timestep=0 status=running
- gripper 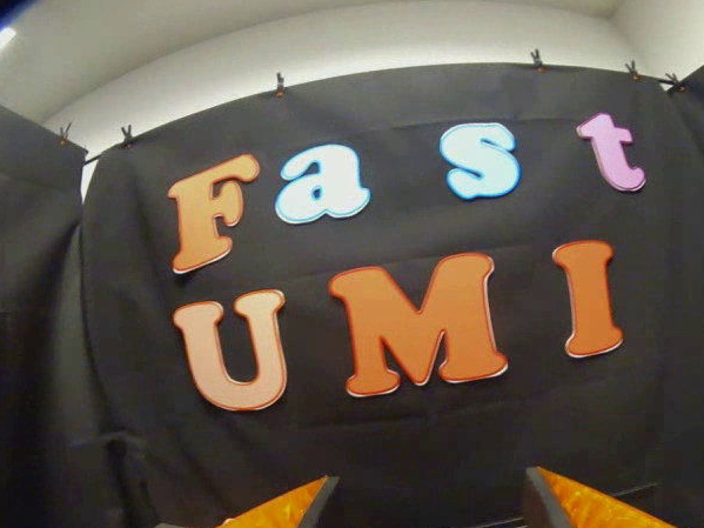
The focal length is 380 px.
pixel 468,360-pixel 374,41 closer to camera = pixel 468,360
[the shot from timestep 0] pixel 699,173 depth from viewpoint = 78.9 cm
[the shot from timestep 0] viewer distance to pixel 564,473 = 67.6 cm
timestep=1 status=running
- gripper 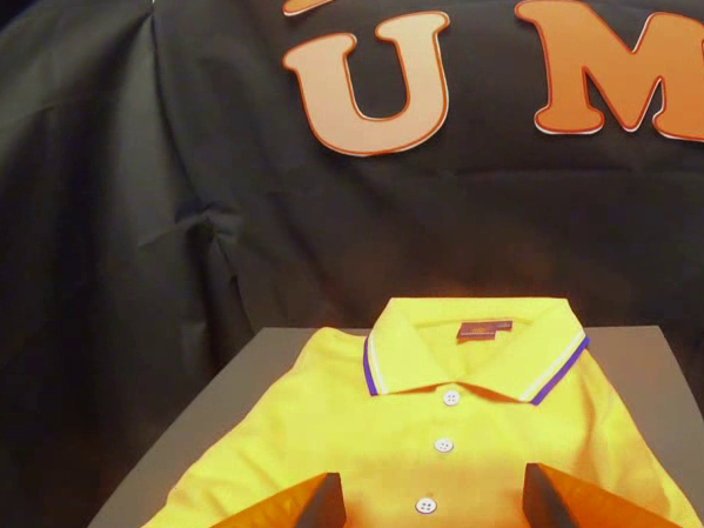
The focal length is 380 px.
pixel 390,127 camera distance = 64.8 cm
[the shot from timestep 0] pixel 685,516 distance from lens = 51.4 cm
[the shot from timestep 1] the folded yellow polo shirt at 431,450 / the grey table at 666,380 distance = 19.7 cm
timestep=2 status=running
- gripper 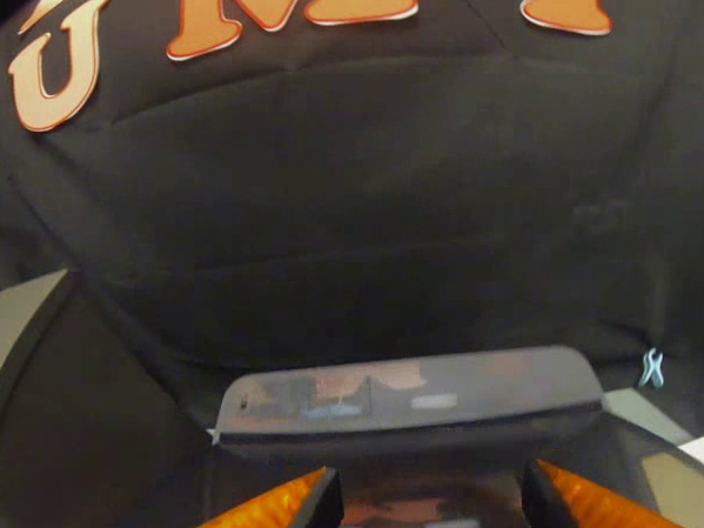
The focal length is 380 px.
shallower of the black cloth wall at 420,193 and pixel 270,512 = pixel 270,512
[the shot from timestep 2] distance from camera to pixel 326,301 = 76.4 cm
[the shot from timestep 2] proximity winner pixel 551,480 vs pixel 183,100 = pixel 551,480
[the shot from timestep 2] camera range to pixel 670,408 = 76.2 cm
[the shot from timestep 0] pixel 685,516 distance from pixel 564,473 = 54.8 cm
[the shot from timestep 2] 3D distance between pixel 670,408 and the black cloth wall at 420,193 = 105.8 cm
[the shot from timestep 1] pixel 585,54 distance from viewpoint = 45.6 cm
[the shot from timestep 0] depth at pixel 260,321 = 87.9 cm
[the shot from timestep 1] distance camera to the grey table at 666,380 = 19.9 cm
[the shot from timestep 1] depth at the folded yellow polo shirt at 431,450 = 18.2 cm
